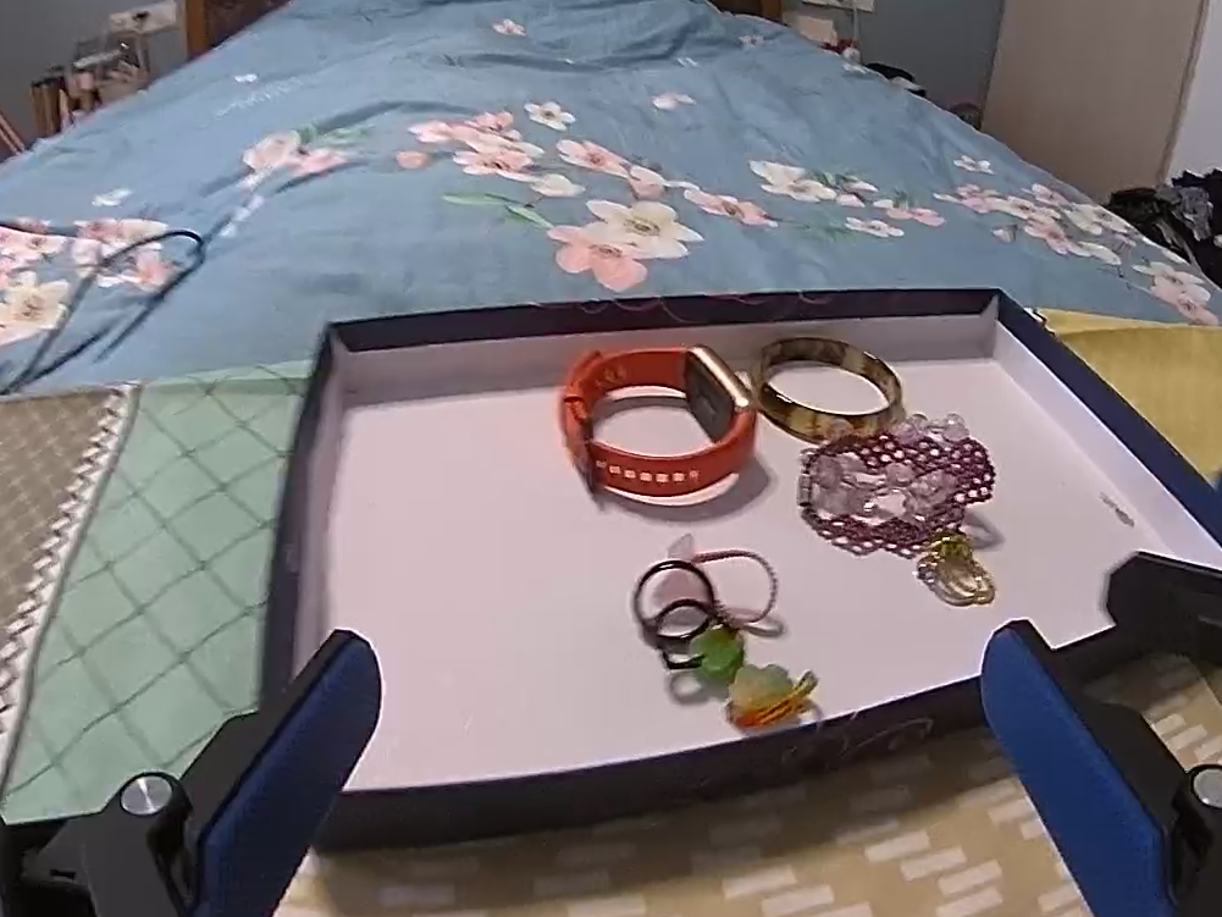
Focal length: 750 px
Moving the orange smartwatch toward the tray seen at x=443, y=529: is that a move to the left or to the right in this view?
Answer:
left
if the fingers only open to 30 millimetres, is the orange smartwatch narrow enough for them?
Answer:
no
